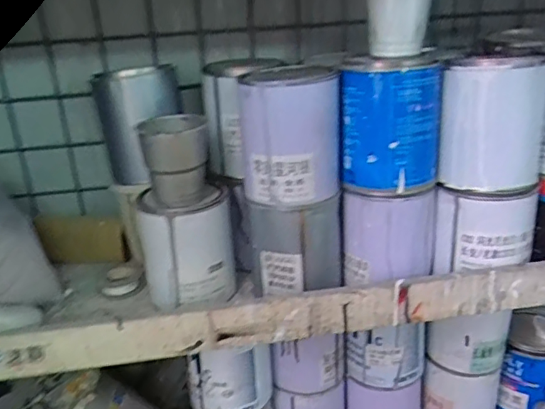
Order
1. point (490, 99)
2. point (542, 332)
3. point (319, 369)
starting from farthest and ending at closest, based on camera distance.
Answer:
point (542, 332) > point (319, 369) > point (490, 99)

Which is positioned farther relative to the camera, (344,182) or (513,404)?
(513,404)

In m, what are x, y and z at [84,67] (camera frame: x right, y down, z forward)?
(-0.248, -0.180, 0.659)

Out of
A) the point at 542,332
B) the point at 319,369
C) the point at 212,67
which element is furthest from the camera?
the point at 542,332

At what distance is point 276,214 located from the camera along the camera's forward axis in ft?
1.769

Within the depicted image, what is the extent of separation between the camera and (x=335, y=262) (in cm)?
59.7

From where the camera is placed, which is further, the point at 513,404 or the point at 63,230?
the point at 513,404

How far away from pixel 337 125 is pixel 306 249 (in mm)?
140

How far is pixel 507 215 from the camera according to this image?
0.531 metres

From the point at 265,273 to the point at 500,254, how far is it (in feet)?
0.860

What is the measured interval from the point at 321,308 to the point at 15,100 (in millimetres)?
483

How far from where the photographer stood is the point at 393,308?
540 millimetres

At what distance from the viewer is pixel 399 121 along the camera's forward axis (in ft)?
1.646

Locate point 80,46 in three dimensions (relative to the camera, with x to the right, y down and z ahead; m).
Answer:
(-0.249, -0.204, 0.649)

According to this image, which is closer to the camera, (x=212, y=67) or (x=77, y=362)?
(x=77, y=362)

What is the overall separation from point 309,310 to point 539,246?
11.75 inches

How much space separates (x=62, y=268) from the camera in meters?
0.709

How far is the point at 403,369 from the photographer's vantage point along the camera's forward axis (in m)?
0.690

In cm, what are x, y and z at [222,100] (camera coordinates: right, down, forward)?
(-5.7, -11.9, 57.0)

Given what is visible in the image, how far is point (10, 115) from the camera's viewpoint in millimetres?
671

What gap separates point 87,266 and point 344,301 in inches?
14.52

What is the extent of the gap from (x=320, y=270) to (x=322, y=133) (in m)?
0.163

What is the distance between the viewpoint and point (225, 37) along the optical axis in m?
0.665
